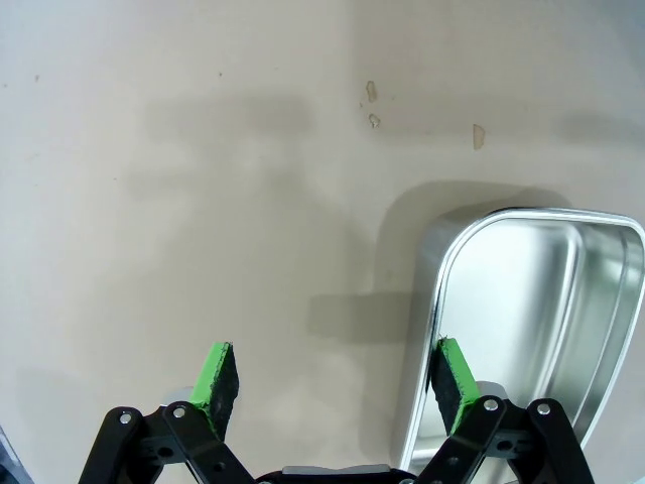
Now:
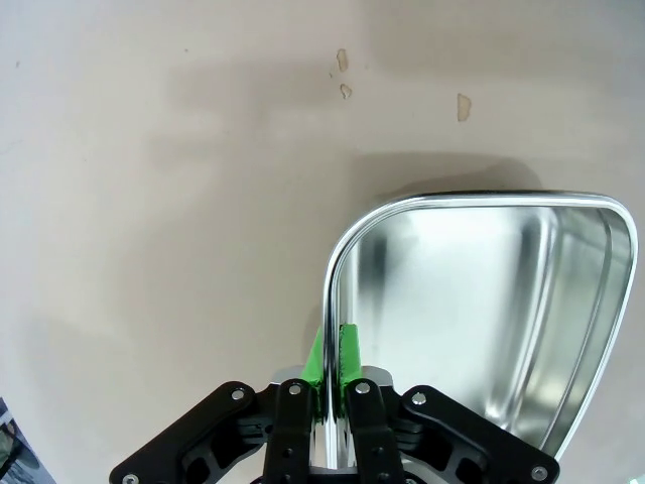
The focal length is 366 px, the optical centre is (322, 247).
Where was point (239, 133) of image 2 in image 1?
[271, 160]
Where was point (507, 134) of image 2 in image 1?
[518, 161]
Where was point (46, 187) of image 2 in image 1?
[61, 209]
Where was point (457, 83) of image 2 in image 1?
[474, 114]
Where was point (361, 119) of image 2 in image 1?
[388, 148]
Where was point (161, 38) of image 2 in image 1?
[191, 62]
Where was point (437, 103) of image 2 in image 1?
[457, 133]
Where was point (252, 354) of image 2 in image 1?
[277, 379]
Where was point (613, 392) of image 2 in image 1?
[615, 398]
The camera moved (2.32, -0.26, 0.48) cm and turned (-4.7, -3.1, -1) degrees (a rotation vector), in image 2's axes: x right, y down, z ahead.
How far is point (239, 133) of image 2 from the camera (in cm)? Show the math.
In image 1: (271, 160)
Lens distortion: small
With the camera's turn undone = (271, 160) rotated by (4.7, 3.1, 1) degrees = (292, 127)
Parallax in x = 292 - 239 = 53 px
Pixels from centre = 292 - 322 = -30 px
Depth = (focal length · move right - pixels from centre · move ahead) / parallax = (366 · 2.32 - (-30) · 0.48) / 53 = (849.12 - (-14.4)) / 53 = 863.52 / 53 = 16.3 cm
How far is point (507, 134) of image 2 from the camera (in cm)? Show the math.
In image 1: (518, 161)
Lens distortion: too large to triangulate
Estimated depth ≈ 15.1 cm
